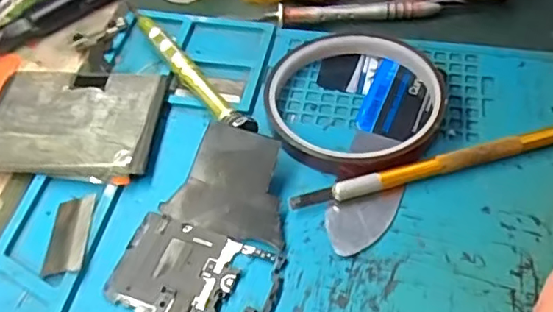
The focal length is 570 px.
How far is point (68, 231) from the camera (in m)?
0.242
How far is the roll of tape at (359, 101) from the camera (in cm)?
27.9
